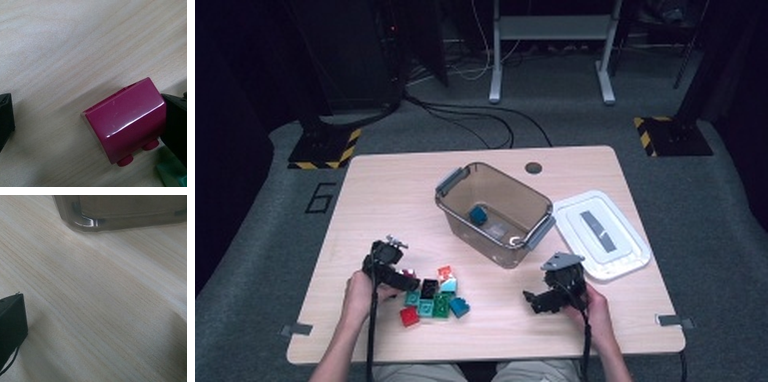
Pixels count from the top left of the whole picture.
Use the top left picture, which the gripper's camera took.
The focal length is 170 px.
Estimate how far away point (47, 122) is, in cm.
10.1
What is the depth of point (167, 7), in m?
0.11
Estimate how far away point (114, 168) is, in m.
0.10
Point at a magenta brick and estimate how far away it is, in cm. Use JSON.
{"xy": [125, 125], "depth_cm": 7.8}
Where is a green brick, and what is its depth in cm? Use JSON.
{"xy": [172, 175], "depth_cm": 7.6}
